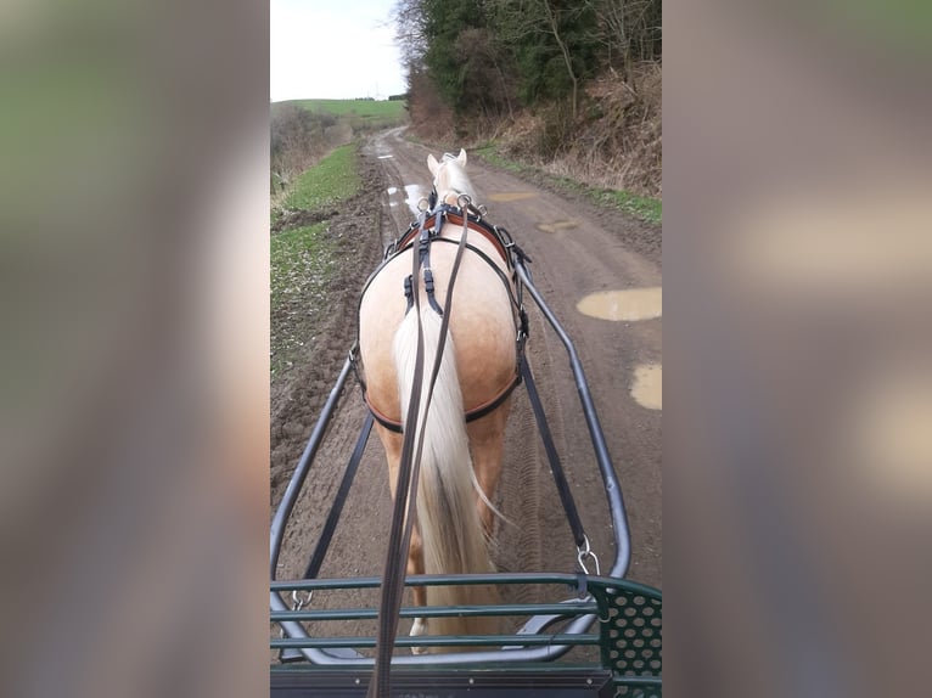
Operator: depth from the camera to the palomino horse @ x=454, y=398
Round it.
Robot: 74 inches
